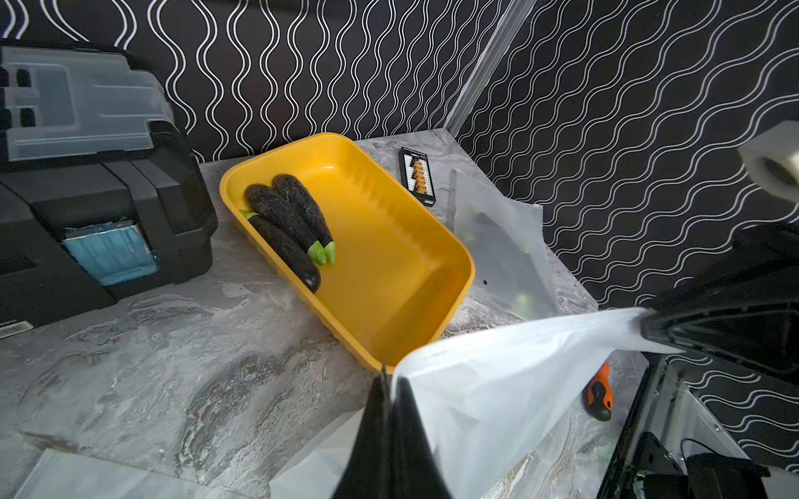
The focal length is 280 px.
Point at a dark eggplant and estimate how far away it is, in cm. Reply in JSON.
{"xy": [287, 248], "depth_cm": 38.3}
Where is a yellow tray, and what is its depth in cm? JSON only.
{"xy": [389, 295], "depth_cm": 44.6}
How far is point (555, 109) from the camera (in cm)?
63.4
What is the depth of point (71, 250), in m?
0.220
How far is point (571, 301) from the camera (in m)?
0.602
